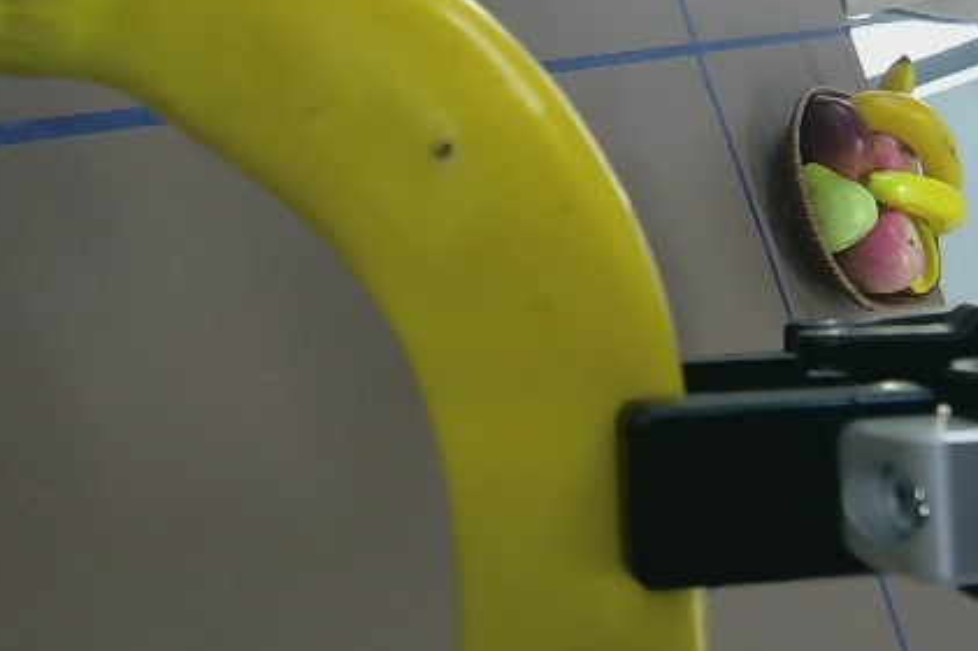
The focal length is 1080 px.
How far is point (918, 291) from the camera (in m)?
1.091
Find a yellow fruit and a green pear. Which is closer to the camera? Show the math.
Yellow fruit: at (328, 63), depth: about 13.3 cm
Green pear: at (844, 208), depth: about 98.9 cm
Depths: 13.3 < 98.9
Answer: yellow fruit
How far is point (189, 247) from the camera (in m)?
0.534
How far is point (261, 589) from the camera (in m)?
0.514
